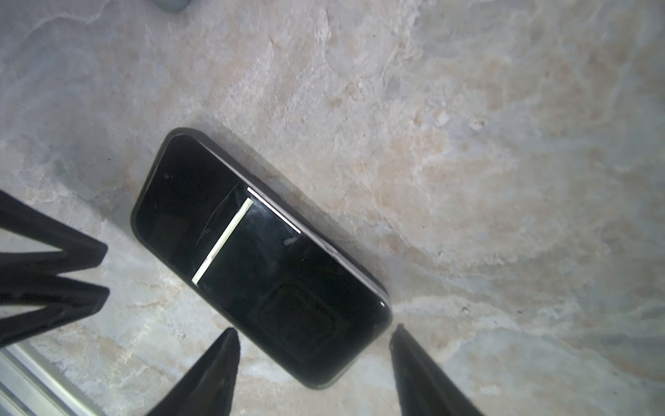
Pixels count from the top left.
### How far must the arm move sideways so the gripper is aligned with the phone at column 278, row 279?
19 millimetres left

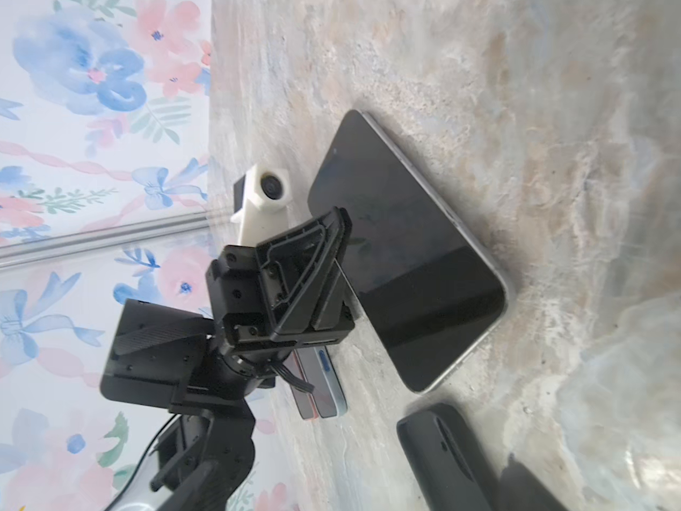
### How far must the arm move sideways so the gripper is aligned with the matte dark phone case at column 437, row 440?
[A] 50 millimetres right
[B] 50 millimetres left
[A] 50 millimetres right

